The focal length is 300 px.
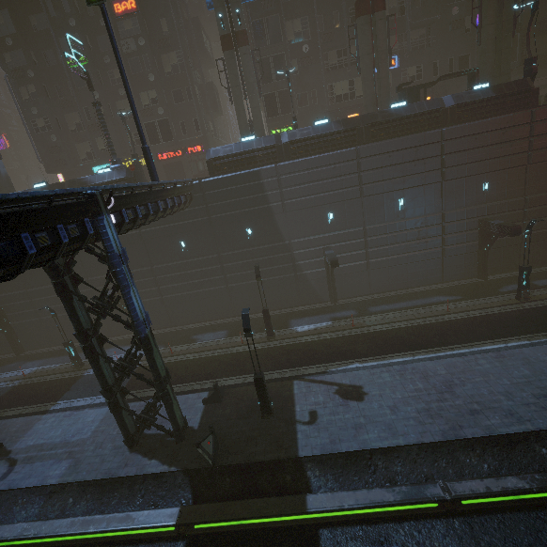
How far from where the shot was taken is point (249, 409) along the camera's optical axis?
51.9 ft

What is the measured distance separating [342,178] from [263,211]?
21.3ft

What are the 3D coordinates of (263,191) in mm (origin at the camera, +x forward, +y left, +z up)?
(23383, 775, 6372)

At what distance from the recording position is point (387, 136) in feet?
73.8

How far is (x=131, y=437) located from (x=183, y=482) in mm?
3631

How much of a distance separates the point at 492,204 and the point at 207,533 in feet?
89.8

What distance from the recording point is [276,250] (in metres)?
24.8

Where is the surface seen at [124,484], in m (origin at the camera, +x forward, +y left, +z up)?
(13.25, 6.70, -9.49)

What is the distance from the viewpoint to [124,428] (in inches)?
565

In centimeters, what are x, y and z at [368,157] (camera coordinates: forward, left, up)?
(2267, -708, 863)

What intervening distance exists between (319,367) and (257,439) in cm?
583

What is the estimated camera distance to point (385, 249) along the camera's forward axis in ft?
80.9

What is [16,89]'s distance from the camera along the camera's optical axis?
3009 cm

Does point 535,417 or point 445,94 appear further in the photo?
point 445,94

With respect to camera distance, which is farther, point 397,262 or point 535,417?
point 397,262

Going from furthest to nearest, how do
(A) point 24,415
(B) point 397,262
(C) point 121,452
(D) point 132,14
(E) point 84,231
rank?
(D) point 132,14 > (B) point 397,262 > (A) point 24,415 > (C) point 121,452 > (E) point 84,231

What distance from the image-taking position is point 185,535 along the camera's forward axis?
1155 cm

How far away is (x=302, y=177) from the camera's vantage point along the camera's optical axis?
22984 mm

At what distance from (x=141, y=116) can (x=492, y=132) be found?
30777 mm

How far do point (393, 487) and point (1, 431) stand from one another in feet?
72.3

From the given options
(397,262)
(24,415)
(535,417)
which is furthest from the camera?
(397,262)

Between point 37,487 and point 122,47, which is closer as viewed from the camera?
point 37,487

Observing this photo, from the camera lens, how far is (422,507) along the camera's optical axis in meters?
10.9
